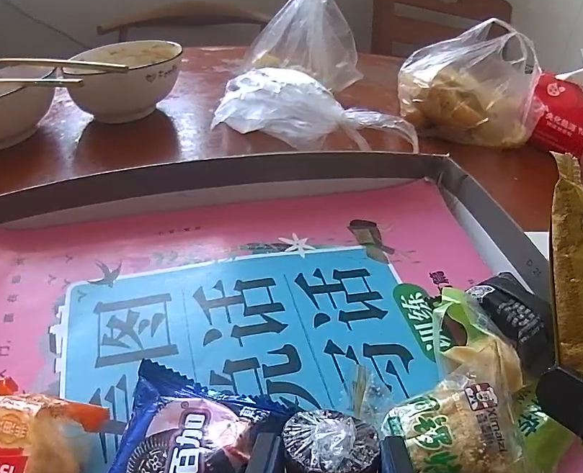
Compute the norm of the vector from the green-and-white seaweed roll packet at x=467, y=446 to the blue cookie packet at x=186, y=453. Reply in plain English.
That's roughly 8.7 cm.

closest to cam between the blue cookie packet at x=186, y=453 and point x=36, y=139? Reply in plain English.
Going with the blue cookie packet at x=186, y=453.

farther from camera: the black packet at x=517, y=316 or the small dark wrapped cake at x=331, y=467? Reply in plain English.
That's the black packet.

